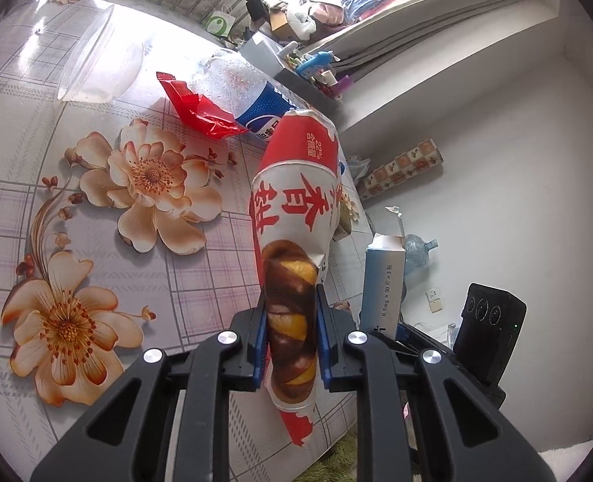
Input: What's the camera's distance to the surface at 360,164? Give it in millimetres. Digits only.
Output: 1602
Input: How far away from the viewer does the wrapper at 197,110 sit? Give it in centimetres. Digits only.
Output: 18.9
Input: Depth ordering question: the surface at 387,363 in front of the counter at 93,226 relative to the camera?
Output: Yep.
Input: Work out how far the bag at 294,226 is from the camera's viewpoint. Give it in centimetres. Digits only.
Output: 10.2
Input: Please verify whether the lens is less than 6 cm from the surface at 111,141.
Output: Nope.
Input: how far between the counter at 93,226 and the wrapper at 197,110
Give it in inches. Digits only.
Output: 5.5
